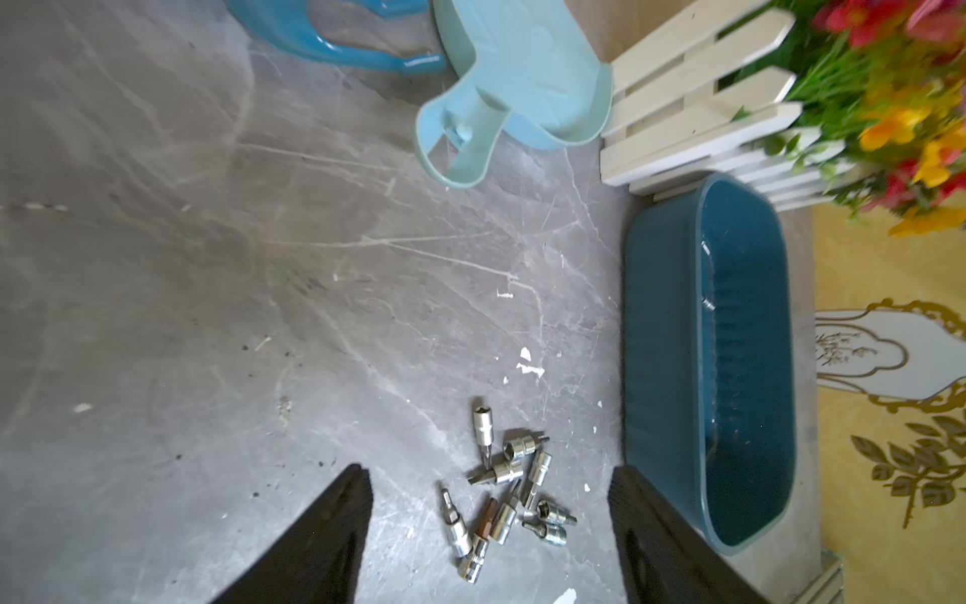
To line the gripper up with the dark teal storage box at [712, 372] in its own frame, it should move 9 inches right and 5 inches down.
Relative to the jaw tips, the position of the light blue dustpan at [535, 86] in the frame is higher.
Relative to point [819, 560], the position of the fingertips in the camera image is higher.
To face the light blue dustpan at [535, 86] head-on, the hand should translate 1 inch right and 4 inches up.
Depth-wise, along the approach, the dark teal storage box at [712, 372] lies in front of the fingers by 8 inches.
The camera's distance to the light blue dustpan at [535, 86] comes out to 9 inches.
